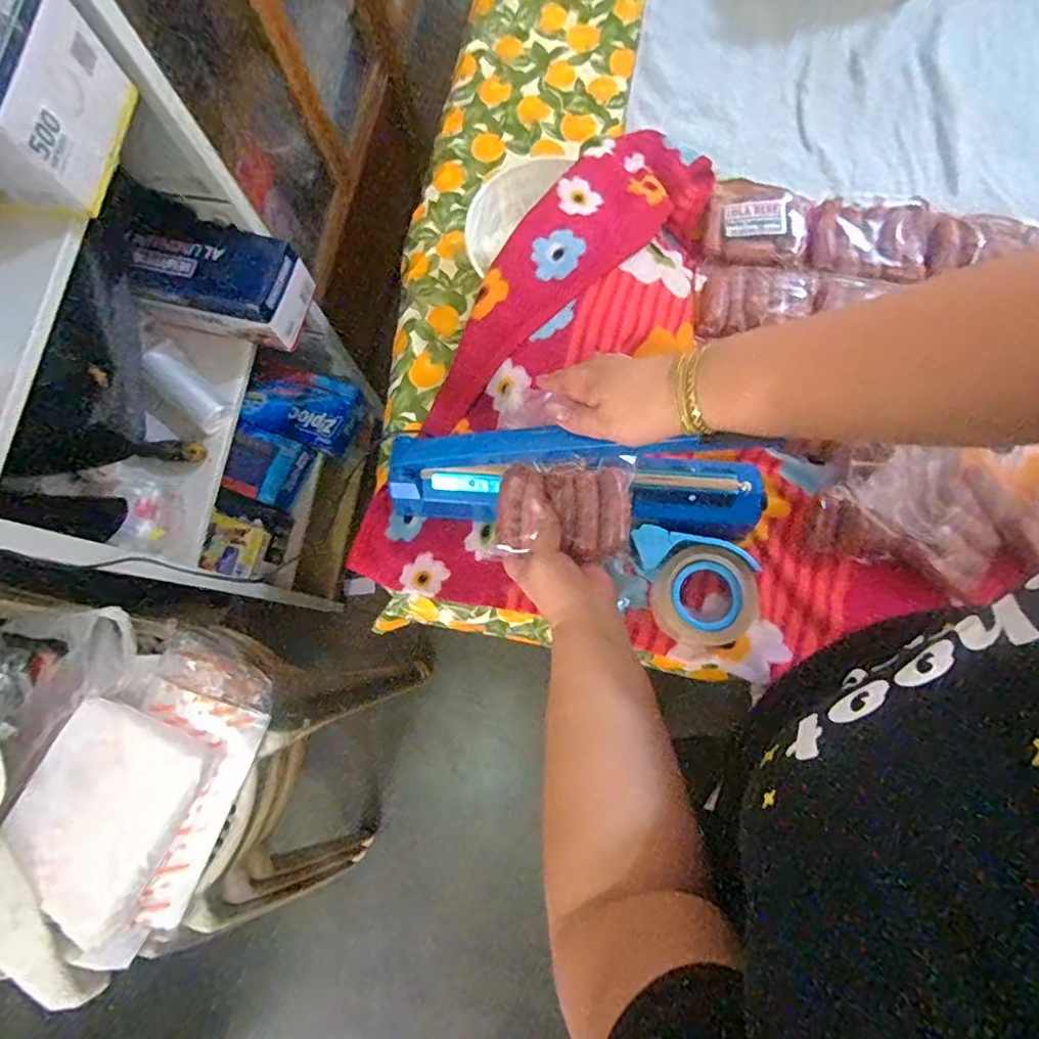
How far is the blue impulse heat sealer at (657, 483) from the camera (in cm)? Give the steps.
Endpoints: (390, 470), (765, 490)
True span ≈ 39.4 cm
Apparent span = √((765 − 390)² + (490 − 470)²) = 376 px
Focal length ≈ 570 px
Distance = focal length × true span ÷ apparent span = 570 × 39.4 ÷ 376 = 59.7 cm
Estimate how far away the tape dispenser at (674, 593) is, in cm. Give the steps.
Endpoints: (635, 565), (758, 566)
True span ≈ 13.1 cm
Apparent span = √((758 − 635)² + (566 − 565)²) = 123 px
Distance = focal length × true span ÷ apparent span = 570 × 13.1 ÷ 123 = 60.7 cm
